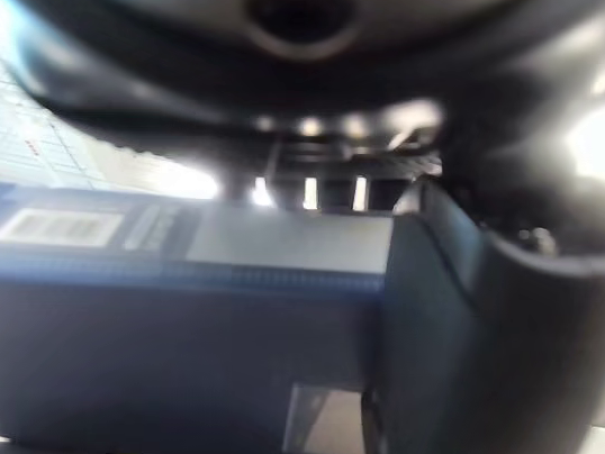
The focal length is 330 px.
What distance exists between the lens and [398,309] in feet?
0.209

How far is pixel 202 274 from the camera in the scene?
0.253 ft

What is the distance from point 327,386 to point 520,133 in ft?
0.249

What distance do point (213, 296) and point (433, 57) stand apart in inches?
2.46

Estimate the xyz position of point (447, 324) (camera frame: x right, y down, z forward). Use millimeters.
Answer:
(21, 14, 47)

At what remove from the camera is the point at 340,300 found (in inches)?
2.91

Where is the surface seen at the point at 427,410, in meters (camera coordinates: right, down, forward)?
(0.021, 0.030, 0.053)

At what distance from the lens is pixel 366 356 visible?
0.081m

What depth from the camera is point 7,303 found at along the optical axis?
0.082 m

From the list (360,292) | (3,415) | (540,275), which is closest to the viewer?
(540,275)

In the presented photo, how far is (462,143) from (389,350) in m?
0.041

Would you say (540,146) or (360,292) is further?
(360,292)

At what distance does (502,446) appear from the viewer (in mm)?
47

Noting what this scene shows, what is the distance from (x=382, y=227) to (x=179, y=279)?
0.166 ft

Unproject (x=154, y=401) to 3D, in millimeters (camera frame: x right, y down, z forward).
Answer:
(-46, 54, 103)

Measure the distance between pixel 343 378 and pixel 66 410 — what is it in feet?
0.309

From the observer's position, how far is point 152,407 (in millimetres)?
105

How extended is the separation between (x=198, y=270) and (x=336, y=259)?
1.27 inches

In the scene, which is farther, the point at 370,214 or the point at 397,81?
the point at 370,214

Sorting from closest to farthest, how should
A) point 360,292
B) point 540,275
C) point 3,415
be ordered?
1. point 540,275
2. point 360,292
3. point 3,415

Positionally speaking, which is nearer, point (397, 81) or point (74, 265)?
point (397, 81)

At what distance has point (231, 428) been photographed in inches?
4.23

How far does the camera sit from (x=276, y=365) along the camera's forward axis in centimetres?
8.7
